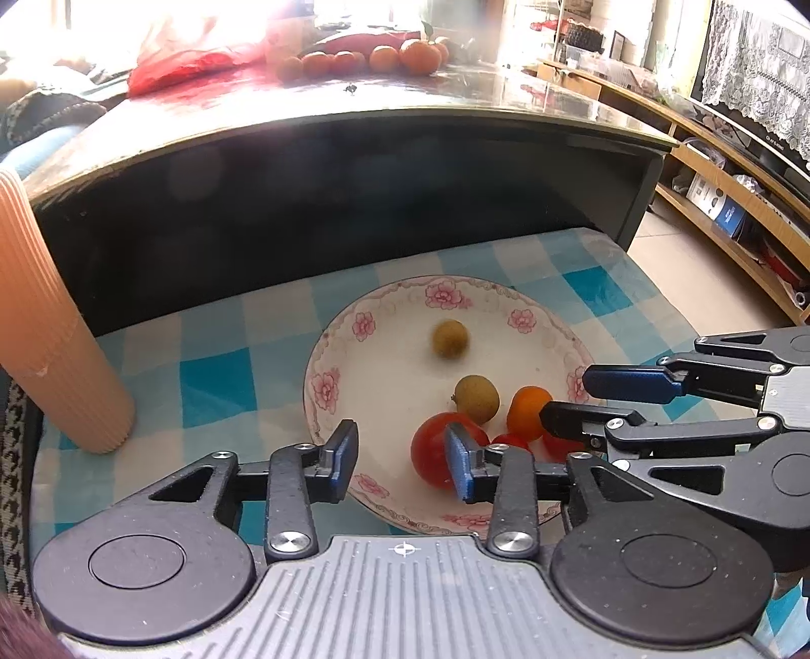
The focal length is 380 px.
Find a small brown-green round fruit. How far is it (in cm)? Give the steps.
Position in the image: (476, 399)
Opposite edges: (456, 384), (497, 411)
Size in the image = √((497 − 456)² + (411 − 384)²) = 49 px
Physical size ≈ 2.9 cm
Distance = focal length × physical size ÷ size in the image = 380 × 2.9 ÷ 49 = 22.5 cm
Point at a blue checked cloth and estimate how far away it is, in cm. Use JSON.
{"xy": [215, 376], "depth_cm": 24.5}
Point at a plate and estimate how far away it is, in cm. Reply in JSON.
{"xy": [375, 371], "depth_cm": 24.6}
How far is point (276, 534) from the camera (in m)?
0.060
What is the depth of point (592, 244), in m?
0.369
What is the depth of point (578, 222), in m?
0.376
